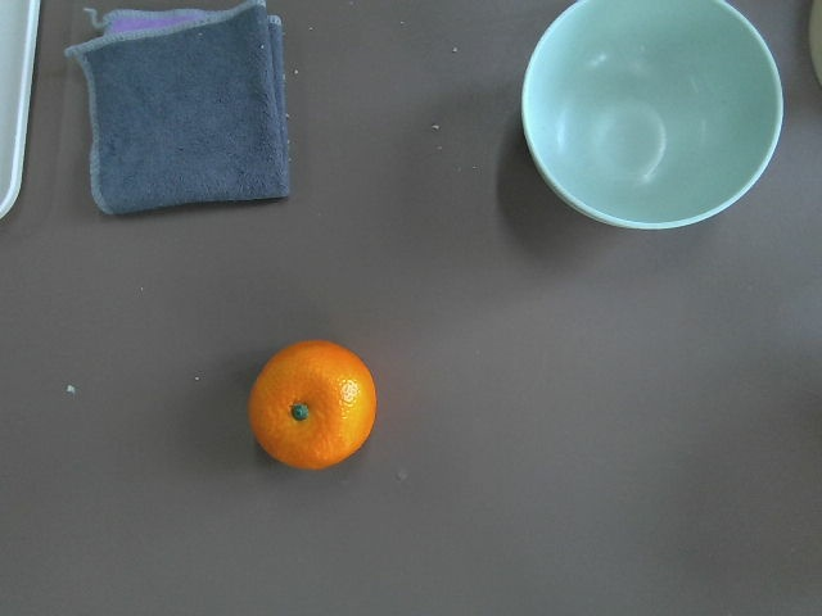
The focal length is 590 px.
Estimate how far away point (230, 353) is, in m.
0.376
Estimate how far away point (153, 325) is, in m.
0.381
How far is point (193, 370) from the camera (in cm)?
37.7
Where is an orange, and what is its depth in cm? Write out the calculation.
Location: (312, 403)
Edges: (285, 462), (342, 347)
Size in the image = sqrt((342 - 285)**2 + (462 - 347)**2) = 128 px
Physical size ~ 7.0 cm
Distance from the camera = focal length * physical size / size in the image = 590 * 7.0 / 128 = 32.3 cm
